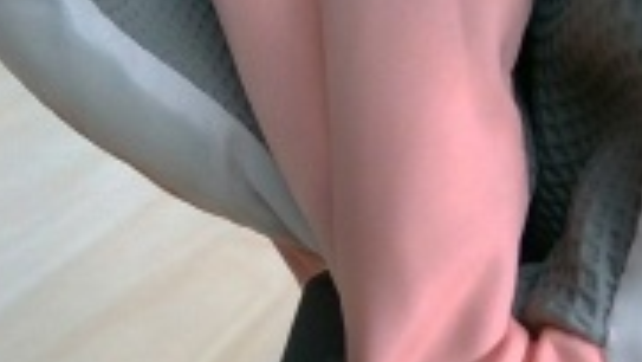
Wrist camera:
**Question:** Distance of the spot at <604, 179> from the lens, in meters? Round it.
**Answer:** about 0.07 m

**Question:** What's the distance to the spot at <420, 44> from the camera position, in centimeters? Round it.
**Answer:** about 7 cm

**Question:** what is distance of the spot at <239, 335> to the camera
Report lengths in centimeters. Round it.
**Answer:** about 31 cm

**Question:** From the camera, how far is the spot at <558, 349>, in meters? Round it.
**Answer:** about 0.07 m

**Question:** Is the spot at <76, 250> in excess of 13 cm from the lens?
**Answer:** yes

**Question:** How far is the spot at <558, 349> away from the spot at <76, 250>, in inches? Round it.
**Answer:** about 10 in

